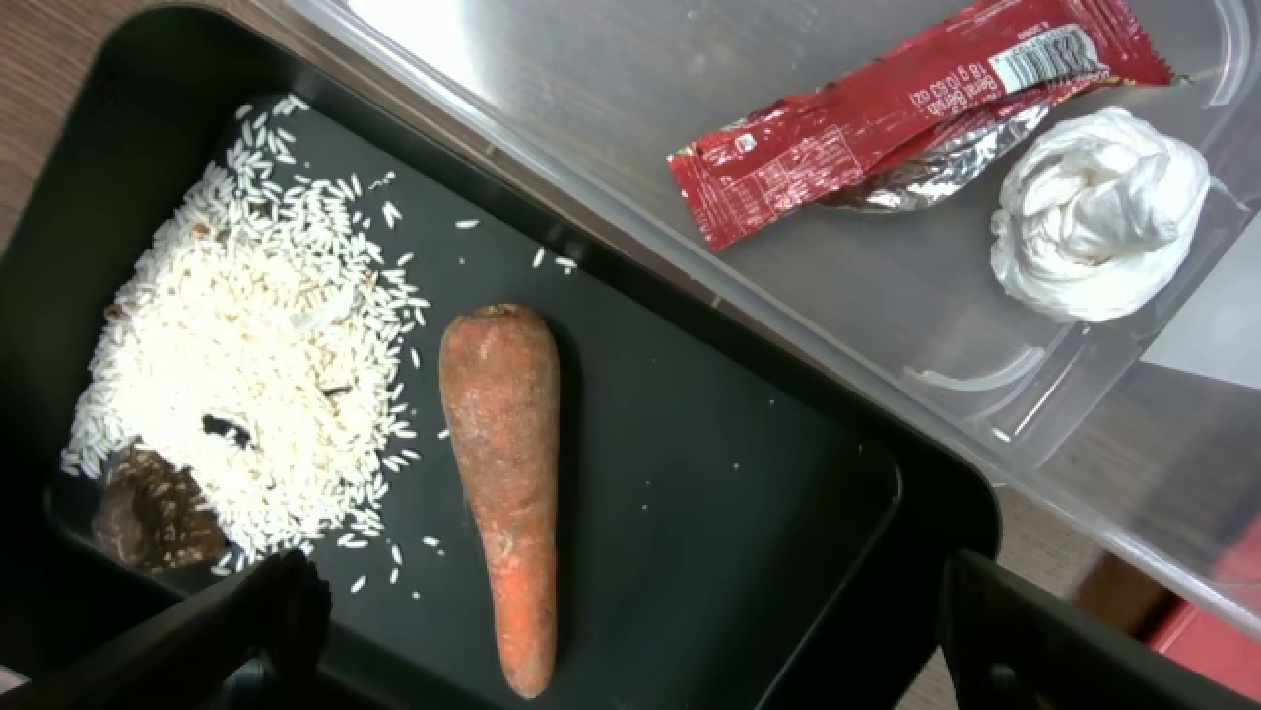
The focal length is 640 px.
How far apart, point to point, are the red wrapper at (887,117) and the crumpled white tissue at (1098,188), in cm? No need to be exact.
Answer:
6 cm
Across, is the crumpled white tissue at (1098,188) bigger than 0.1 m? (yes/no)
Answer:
No
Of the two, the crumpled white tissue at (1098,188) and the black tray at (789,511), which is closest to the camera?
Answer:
The crumpled white tissue
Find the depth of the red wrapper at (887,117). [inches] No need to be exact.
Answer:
7 in
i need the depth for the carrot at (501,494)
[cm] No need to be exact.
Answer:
18 cm
